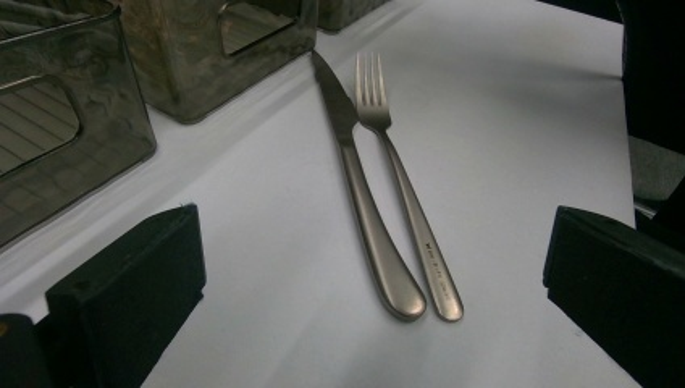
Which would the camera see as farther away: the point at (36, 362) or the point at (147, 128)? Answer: the point at (147, 128)
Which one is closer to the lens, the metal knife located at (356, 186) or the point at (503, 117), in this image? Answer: the metal knife located at (356, 186)
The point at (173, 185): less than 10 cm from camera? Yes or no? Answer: no
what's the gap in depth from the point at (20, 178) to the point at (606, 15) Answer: 33.7 cm
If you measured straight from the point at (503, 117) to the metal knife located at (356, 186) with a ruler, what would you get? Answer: 15.3 cm
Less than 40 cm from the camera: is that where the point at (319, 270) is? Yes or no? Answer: yes
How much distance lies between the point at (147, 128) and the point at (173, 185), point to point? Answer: 3.3 cm
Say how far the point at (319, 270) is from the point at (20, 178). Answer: 12.9 cm
